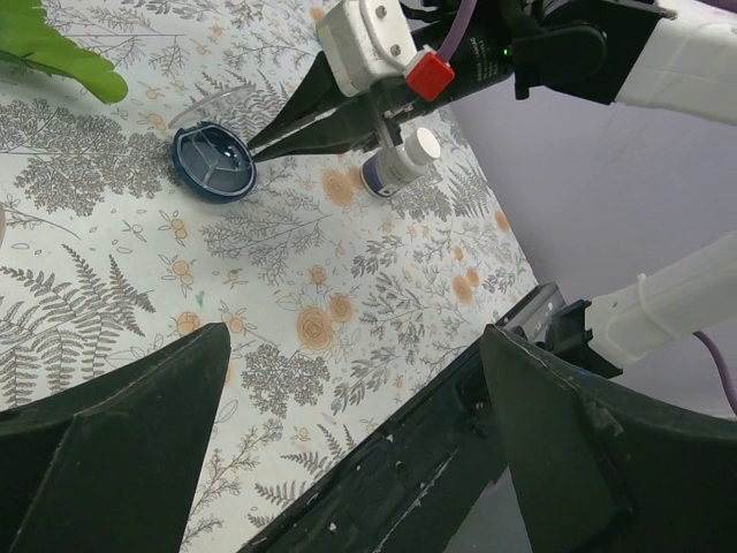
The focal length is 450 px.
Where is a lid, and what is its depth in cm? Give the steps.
Position in the image: (420, 144)
Endpoints: (411, 133), (433, 160)
Size in the image = √((433 - 411)² + (160 - 133)²) = 35 px
Real size ≈ 3.7 cm
Distance = focal length × real size / size in the image = 450 × 3.7 / 35 = 47.6 cm
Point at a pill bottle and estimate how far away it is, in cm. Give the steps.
Position in the image: (389, 169)
Endpoints: (365, 186), (436, 139)
Size in the image = √((436 - 365)² + (186 - 139)²) = 85 px
Real size ≈ 9.5 cm
Distance = focal length × real size / size in the image = 450 × 9.5 / 85 = 50.3 cm
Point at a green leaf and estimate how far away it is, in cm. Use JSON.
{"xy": [31, 45], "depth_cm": 28.8}
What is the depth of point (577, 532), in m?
0.09
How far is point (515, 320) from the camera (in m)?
0.67
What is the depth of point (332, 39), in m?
0.23
